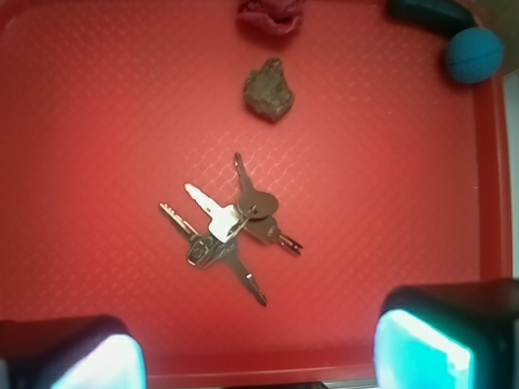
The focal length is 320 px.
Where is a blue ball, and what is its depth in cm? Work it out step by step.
Location: (473, 57)
Edge pixels: (446, 55), (502, 55)
Size in pixels = 502 − 446 = 56 px
Actual size ≈ 4.0 cm
Depth = focal length × actual size / size in pixels = 320 × 4.0 / 56 = 22.9 cm
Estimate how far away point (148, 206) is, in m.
0.231
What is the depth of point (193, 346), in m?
0.232
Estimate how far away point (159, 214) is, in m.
0.231
